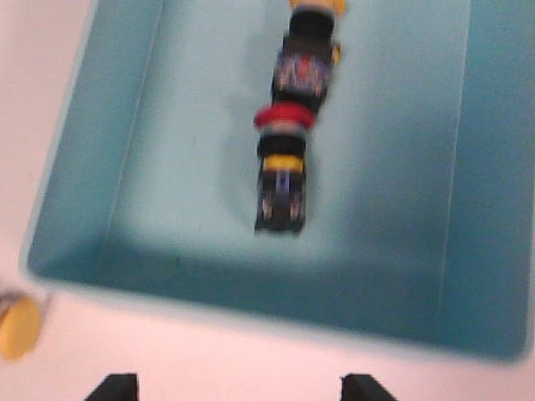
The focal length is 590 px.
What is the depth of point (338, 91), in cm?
40.4
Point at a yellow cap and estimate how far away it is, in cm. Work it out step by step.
Pixel: (18, 327)
Edges: (17, 299), (17, 358)
Span in the image = 358 − 299 = 59 px
Physical span ≈ 3.6 cm
Depth = focal length × physical span / span in the image = 590 × 3.6 / 59 = 36.0 cm
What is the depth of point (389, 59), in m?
0.409
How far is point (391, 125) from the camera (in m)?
0.398
